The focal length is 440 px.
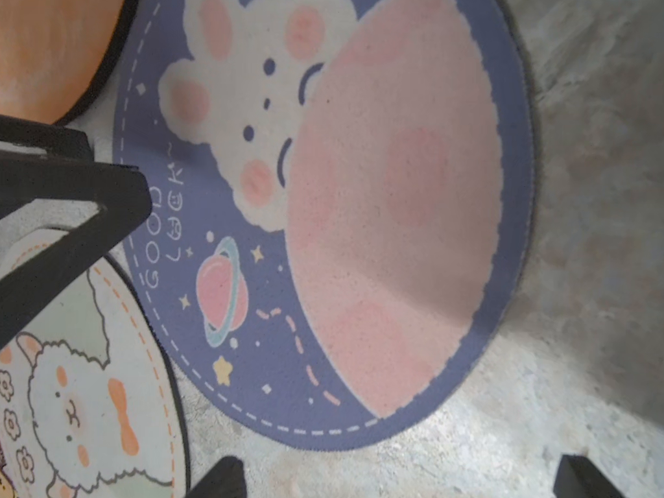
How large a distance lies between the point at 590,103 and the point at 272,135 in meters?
0.105

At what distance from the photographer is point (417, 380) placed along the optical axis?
13.9 cm

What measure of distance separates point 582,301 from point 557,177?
31 mm

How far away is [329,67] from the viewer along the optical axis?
0.142 metres

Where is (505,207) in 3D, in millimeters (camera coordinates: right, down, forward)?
(48, -11, 114)

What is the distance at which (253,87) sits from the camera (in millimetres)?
162

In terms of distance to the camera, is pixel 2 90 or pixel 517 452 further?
pixel 2 90

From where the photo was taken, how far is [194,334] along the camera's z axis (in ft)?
0.665

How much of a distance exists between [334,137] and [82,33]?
0.458ft

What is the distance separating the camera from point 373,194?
0.456 ft

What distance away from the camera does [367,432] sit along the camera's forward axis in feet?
0.507

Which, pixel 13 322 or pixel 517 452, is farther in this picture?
pixel 13 322

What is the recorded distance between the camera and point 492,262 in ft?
0.390

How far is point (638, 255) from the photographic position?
9.7 cm

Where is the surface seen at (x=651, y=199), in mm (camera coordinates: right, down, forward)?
(77, -11, 93)

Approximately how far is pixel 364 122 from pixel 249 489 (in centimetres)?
15.0

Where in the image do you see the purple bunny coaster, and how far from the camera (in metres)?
[334, 165], 0.146 metres

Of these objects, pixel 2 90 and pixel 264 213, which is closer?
pixel 264 213
